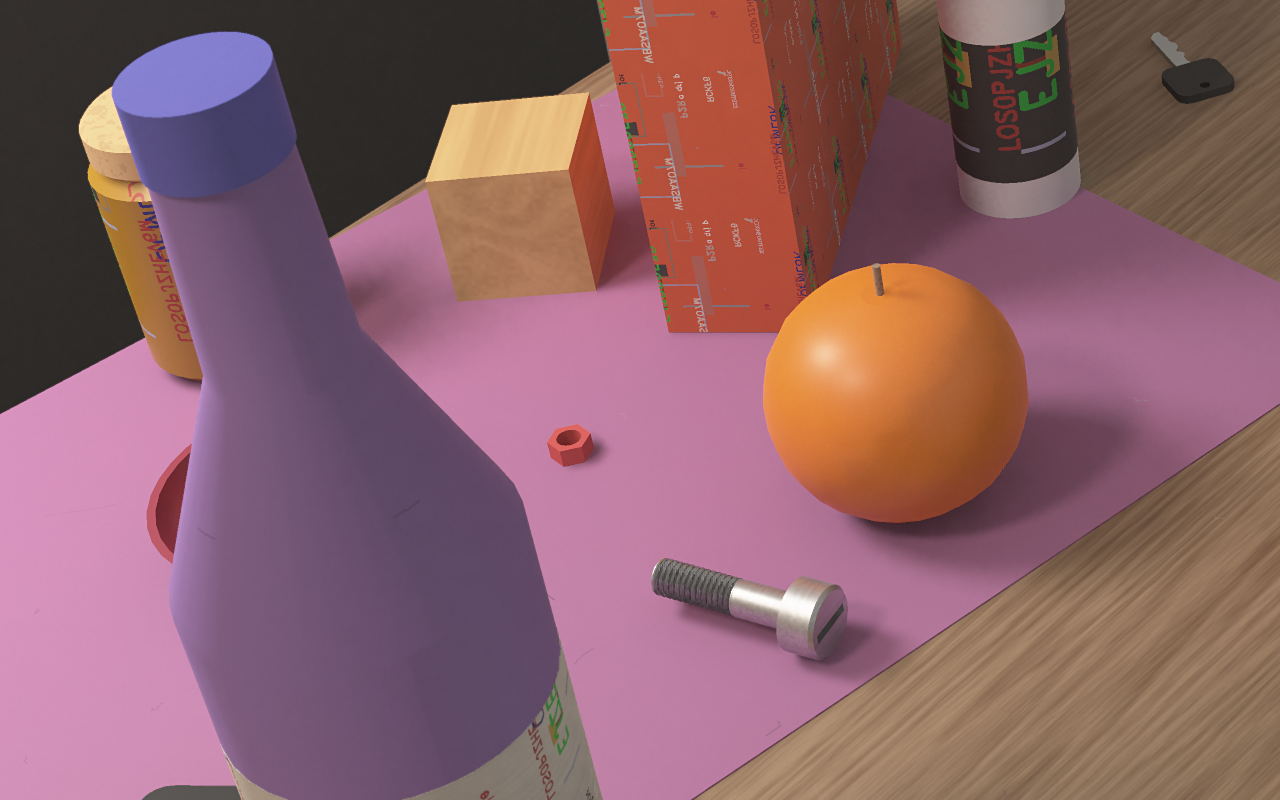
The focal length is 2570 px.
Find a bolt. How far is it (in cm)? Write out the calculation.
Pixel: (790, 612)
Opposite edges: (652, 572), (844, 627)
Apparent span = √((844 − 652)² + (627 − 572)²) = 200 px
Real span ≈ 6.2 cm
Depth = focal length × real span ÷ apparent span = 2570 × 6.2 ÷ 200 = 79.7 cm
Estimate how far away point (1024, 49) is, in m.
0.880
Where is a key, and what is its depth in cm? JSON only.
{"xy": [1191, 74], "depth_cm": 97.2}
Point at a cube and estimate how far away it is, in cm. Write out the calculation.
Pixel: (522, 197)
Opposite edges: (511, 100), (529, 295)
Apparent span = √((529 − 511)² + (295 − 100)²) = 196 px
Real span ≈ 7.3 cm
Depth = focal length × real span ÷ apparent span = 2570 × 7.3 ÷ 196 = 95.7 cm
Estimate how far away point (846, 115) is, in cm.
93.6
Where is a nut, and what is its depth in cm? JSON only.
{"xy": [570, 445], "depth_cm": 84.9}
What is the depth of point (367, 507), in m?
0.499
